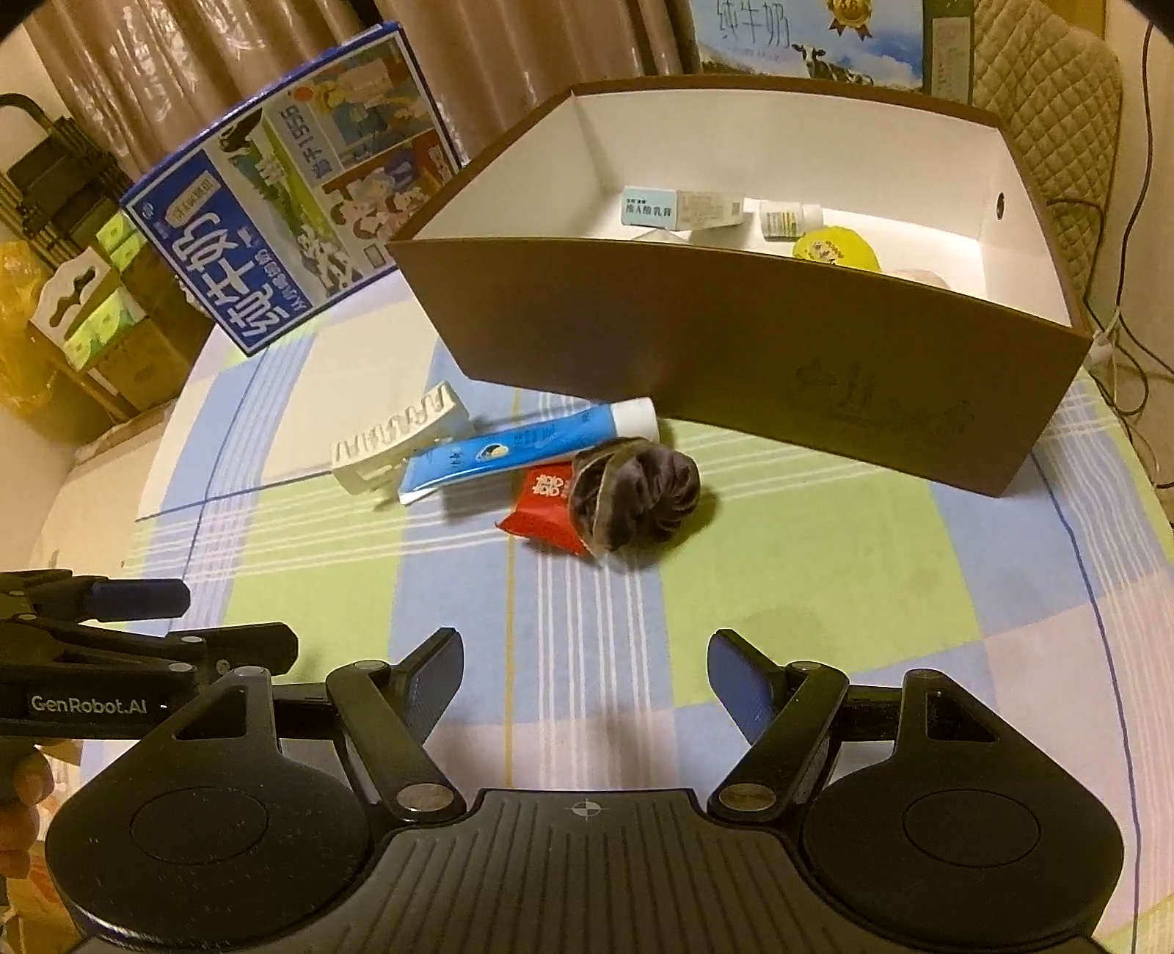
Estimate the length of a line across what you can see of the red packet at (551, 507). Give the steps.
Physical size ~ 4.5 cm
Endpoints: (541, 542), (566, 462)
Apparent size = sqrt((566 - 541)**2 + (542 - 462)**2) = 84 px
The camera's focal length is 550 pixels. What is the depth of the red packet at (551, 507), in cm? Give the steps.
Distance = focal length * physical size / apparent size = 550 * 4.5 / 84 = 29.5 cm
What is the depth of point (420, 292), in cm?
30.0
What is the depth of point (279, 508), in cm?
36.2
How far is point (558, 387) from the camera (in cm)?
33.6
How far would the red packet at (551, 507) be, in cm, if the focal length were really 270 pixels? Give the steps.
Distance = focal length * physical size / apparent size = 270 * 4.5 / 84 = 14.5 cm
